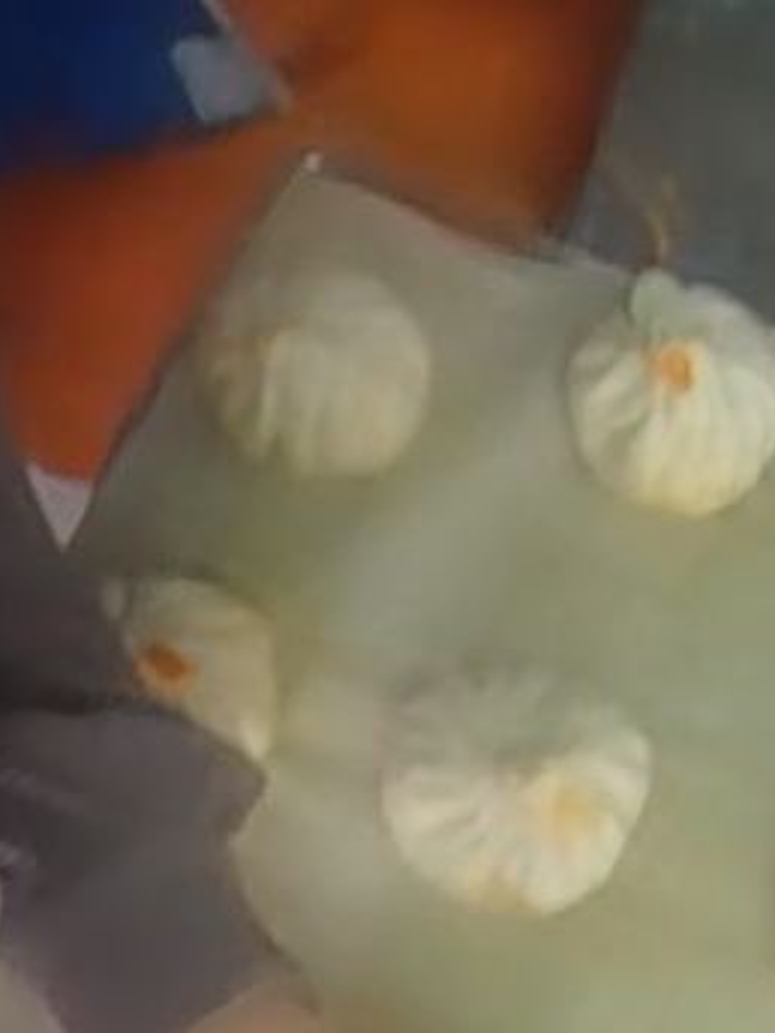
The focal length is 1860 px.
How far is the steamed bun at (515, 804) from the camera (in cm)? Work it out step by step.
Endpoints: (379, 789), (649, 789)
Physical size ≈ 5.8 cm
Size in the image = 649 - 379 = 270 px
Depth = focal length × physical size / size in the image = 1860 × 5.8 / 270 = 40.0 cm
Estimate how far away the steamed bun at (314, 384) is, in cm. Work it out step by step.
Endpoints: (199, 371), (432, 371)
Physical size ≈ 5.6 cm
Size in the image = 432 - 199 = 233 px
Depth = focal length × physical size / size in the image = 1860 × 5.6 / 233 = 44.7 cm
